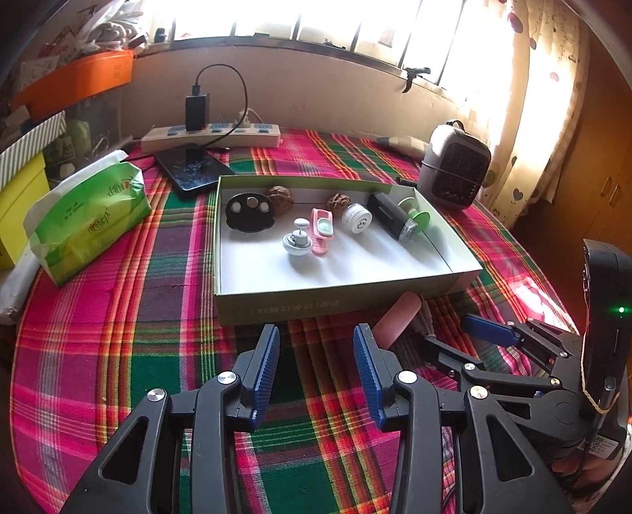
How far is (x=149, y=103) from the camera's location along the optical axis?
349 millimetres

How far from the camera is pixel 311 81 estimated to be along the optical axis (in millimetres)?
437

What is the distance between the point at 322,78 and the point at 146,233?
1.663ft

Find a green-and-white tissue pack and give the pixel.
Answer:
(87, 218)

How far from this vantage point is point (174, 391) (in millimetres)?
116

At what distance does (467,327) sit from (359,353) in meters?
0.141

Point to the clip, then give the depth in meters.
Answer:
(397,320), 0.159 meters

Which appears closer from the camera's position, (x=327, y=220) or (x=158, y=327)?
(x=158, y=327)

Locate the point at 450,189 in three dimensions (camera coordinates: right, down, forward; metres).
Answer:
(0.214, -0.126, 0.331)

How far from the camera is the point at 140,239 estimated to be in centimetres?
18.8

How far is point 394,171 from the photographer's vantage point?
1.395 ft

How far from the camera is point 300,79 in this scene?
0.429 meters

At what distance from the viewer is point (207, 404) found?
0.062 metres

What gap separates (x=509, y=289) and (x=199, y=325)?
36.0cm

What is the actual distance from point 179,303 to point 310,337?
0.099 meters

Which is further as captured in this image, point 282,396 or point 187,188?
point 187,188

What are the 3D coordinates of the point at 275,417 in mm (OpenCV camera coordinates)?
(-23, 86, 122)

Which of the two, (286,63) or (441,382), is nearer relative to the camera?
(441,382)

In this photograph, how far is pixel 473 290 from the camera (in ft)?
0.758
